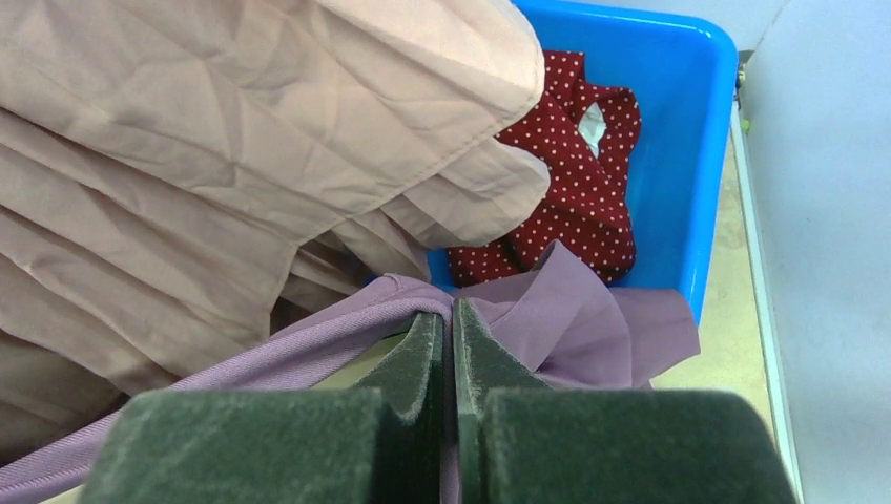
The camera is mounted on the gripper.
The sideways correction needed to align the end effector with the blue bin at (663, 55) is 19.8 centimetres right.
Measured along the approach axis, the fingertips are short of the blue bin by 33.4 centimetres.
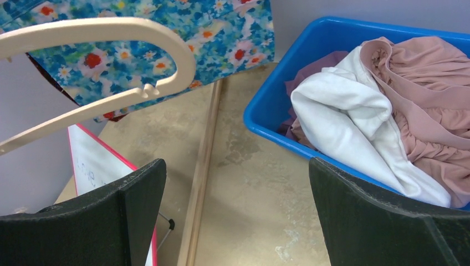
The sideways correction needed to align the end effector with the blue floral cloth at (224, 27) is 2.2 centimetres left.
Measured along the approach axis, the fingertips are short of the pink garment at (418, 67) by 23.3 centimetres.
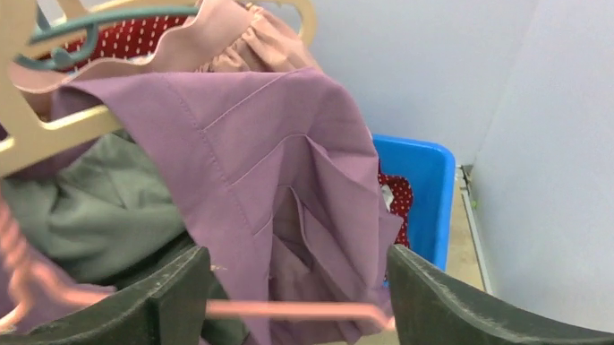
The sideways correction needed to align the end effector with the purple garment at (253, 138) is 3.2 centimetres left.
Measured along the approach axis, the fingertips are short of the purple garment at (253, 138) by 12.9 centimetres.
